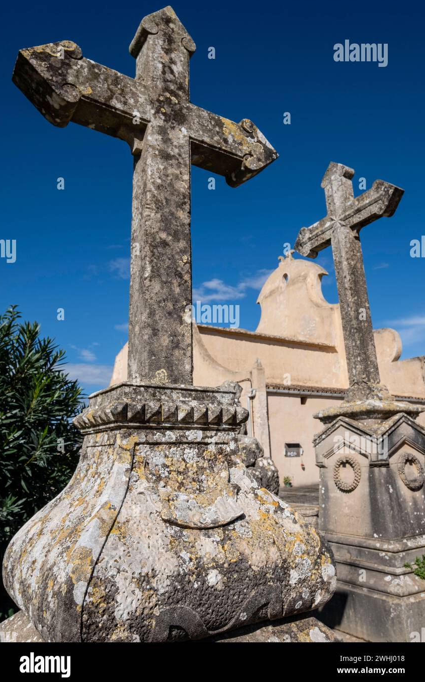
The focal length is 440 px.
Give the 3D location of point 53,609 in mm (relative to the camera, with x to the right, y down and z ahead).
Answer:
(-542, 915, 1489)

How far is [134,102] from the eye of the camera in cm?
257

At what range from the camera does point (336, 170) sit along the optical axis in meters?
6.31

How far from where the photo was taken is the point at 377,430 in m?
4.55

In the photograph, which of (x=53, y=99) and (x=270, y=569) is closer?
(x=270, y=569)

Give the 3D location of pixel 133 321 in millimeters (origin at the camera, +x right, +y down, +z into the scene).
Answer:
(-443, -110, 2448)

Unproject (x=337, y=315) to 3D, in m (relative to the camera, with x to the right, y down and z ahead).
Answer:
(5.00, -1.02, 17.40)

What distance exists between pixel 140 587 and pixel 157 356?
1.07 meters

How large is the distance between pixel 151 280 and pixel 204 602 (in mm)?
1524

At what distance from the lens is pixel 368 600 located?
13.1ft

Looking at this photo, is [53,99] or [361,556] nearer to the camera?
[53,99]

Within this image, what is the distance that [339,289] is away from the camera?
19.1 ft

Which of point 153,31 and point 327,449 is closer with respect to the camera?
point 153,31

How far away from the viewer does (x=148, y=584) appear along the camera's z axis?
5.21ft

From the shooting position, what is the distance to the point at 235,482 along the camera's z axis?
2133mm

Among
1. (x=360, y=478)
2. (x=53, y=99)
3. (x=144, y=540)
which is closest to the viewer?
(x=144, y=540)

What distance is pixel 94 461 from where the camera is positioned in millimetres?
2128

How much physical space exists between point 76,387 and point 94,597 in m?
4.14

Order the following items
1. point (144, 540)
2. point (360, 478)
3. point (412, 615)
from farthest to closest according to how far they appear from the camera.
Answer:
point (360, 478) → point (412, 615) → point (144, 540)

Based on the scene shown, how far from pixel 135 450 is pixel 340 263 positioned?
4.68 m

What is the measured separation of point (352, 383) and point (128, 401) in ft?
13.2

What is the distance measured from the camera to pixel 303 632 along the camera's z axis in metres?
1.92

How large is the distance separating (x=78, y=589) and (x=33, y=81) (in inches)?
97.0
